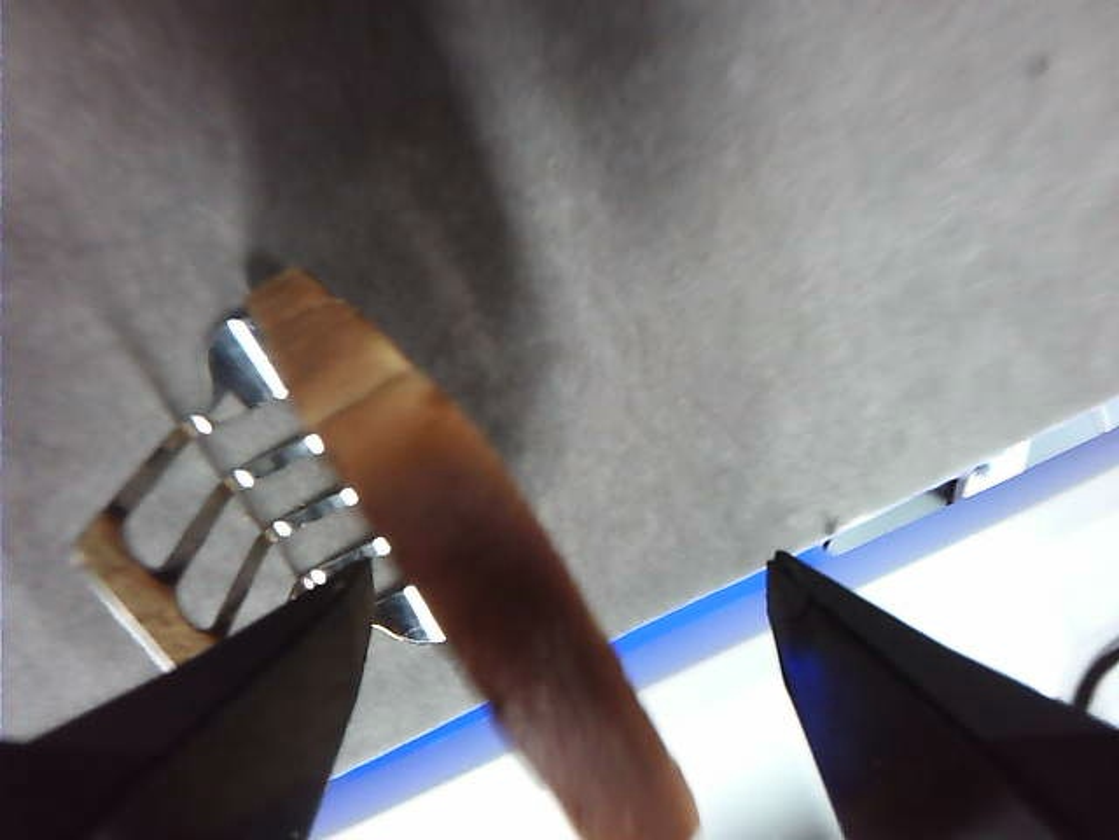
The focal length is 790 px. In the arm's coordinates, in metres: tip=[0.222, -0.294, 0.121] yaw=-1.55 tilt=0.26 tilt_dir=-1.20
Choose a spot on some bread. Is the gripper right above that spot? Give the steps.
Bread: pixel (472, 527)
Spot straight below the gripper: (572, 581)
Gap right in the image ≈ -0.019 m
Gap up in the image ≈ 0.020 m
Image right, in the arm's axes = (cos(yaw), sin(yaw)) = (cos(-1.55), sin(-1.55)) = (0.021, -1.000)
Image up, in the arm's axes = (-sin(yaw), cos(yaw)) = (1.000, 0.021)
Move = gap right · image right + gap up · image up = -0.019 · (0.021, -1.000) + 0.020 · (1.000, 0.021) = (0.020, 0.019) m
New position = tip + move = (0.222, -0.294) + (0.020, 0.019) = (0.242, -0.275) m
Length of the move = √(0.020² + 0.019²) = 0.028 m
Lined up (within 0.02 m)? 0.028 ≥ 0.02, so no
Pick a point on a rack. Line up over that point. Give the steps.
Rack: pixel (210, 527)
Spot straight below the gripper: (572, 581)
Gap right in the image ≈ -0.078 m
Gap up in the image ≈ -0.026 m (as if seen from straight overhead; perspective puts the point's pixel above the landing spot)
Image right, in the arm's axes = (cos(yaw), sin(yaw)) = (cos(-1.55), sin(-1.55)) = (0.021, -1.000)
Image up, in the arm's axes = (-sin(yaw), cos(yaw)) = (1.000, 0.021)
Move = gap right · image right + gap up · image up = -0.078 · (0.021, -1.000) + (-0.026) · (1.000, 0.021) = (-0.028, 0.077) m
New position = tip + move = (0.222, -0.294) + (-0.028, 0.077) = (0.194, -0.217) m
Length of the move = √((-0.028)² + 0.077²) = 0.082 m
Already lined up (within 0.02 m)? 0.082 ≥ 0.02, so no
